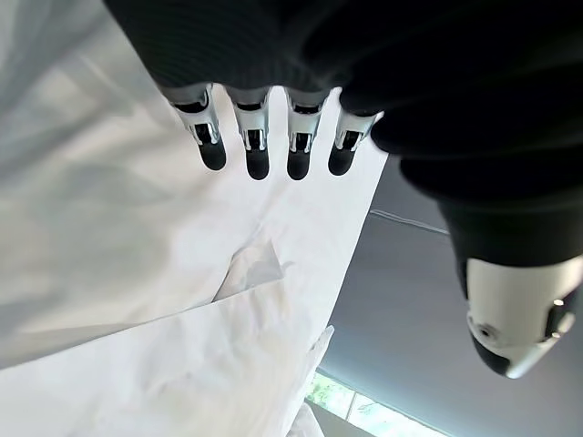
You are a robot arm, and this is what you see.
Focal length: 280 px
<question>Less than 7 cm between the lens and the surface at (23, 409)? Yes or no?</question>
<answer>no</answer>
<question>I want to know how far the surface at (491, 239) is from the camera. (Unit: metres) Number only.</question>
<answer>0.078</answer>
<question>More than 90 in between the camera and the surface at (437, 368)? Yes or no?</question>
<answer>no</answer>
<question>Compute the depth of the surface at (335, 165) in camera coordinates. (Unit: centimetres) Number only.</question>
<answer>17.4</answer>
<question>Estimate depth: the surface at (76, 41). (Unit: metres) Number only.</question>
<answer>0.125</answer>
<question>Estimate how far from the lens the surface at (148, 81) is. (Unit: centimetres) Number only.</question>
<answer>15.4</answer>
